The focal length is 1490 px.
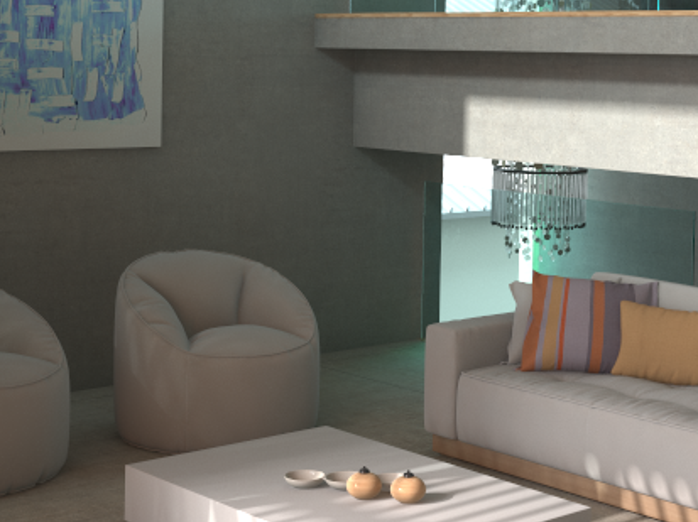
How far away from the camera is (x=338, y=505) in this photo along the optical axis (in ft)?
16.6

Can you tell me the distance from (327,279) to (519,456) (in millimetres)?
2841

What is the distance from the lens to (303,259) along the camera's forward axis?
8676mm

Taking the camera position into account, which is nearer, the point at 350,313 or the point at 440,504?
the point at 440,504

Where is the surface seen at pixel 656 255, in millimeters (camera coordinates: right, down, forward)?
(1600, -20, 7707)

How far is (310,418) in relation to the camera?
6885 millimetres

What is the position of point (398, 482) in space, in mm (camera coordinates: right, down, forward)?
(168, 730, 5066)

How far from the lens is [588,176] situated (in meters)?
9.59

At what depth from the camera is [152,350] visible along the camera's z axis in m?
6.63

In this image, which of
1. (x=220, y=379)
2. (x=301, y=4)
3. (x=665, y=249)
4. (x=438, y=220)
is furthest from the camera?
(x=438, y=220)

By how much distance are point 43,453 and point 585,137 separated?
9.76ft

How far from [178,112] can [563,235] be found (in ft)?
7.19

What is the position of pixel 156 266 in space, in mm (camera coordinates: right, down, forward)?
(-881, 15, 7090)

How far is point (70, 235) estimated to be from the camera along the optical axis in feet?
25.4

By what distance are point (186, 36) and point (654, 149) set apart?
2.61 m

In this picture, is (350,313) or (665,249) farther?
(350,313)

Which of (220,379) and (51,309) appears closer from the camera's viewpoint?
(220,379)

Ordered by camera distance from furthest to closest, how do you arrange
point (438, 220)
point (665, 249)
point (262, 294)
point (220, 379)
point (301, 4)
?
point (438, 220) → point (301, 4) → point (665, 249) → point (262, 294) → point (220, 379)

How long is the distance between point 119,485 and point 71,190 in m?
2.02

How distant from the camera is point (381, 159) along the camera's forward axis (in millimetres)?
8947

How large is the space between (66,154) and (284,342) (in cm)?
169

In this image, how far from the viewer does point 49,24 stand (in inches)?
295

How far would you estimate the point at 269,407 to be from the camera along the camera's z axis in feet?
21.9
